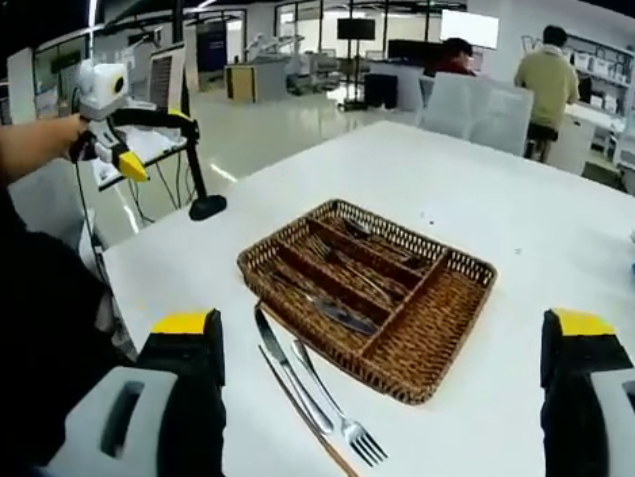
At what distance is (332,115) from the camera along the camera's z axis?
13.377 ft

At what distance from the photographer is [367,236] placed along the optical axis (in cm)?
54.5

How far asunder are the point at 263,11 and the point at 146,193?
16.802 feet

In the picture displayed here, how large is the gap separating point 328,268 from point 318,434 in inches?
11.08

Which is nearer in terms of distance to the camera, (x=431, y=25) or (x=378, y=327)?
(x=378, y=327)

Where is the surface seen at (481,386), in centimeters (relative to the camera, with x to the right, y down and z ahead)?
(19.9, 20.9, 29.9)

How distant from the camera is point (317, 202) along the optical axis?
679 mm

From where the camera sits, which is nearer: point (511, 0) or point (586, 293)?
point (586, 293)

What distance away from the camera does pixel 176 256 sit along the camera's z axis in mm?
551

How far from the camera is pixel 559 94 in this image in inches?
50.65

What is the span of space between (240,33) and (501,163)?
6515 mm

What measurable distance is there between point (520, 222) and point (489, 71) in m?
4.826

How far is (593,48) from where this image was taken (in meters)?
2.042

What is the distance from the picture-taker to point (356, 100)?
438.2 cm

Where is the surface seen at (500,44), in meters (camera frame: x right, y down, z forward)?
(2.996, -3.265, 3.284)

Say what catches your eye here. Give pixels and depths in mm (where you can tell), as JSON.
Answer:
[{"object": "table knife", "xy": [274, 351], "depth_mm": 386}, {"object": "wooden-handled utensil", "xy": [321, 439]}, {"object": "loose fork", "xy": [354, 431], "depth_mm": 287}]

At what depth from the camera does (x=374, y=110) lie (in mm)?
4236

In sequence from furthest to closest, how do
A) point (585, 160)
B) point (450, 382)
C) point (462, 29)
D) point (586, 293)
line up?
point (462, 29) → point (585, 160) → point (586, 293) → point (450, 382)
